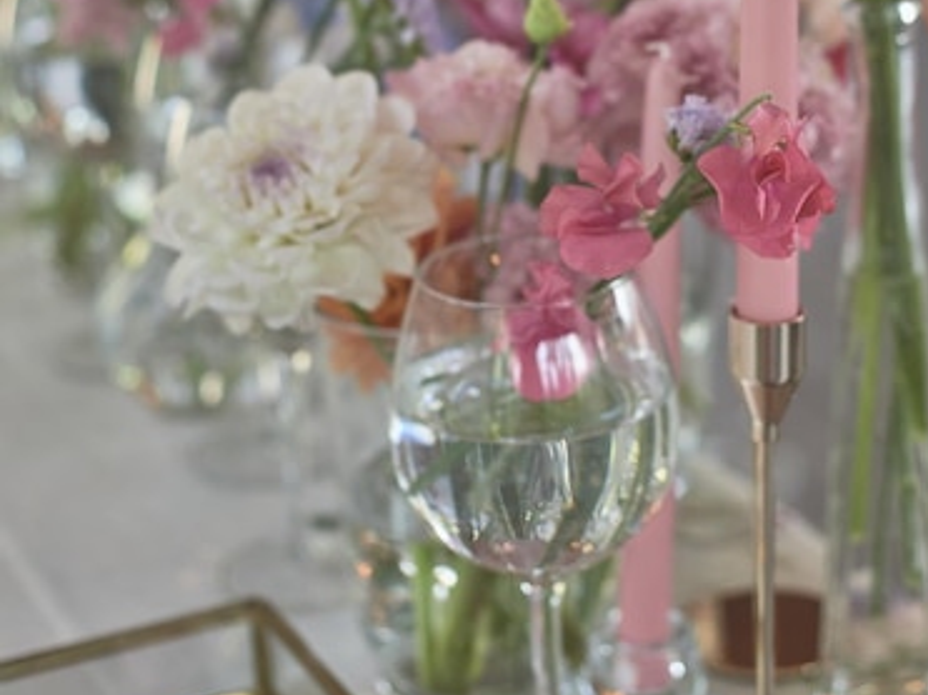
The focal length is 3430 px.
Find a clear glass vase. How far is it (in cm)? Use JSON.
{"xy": [889, 433], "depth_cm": 122.5}
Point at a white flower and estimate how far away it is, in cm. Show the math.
Location: (296, 201)
Edges: (168, 286), (411, 123)
Size in the image = sqrt((411 - 168)**2 + (286 - 123)**2) = 293 px
True size ~ 9.8 cm
Distance = focal length * true size / size in the image = 3430 * 9.8 / 293 = 114.7 cm
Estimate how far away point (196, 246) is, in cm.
115.9
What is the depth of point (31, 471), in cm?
152.1
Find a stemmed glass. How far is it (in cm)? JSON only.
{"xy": [531, 438], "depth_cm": 107.1}
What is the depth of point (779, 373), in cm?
106.0
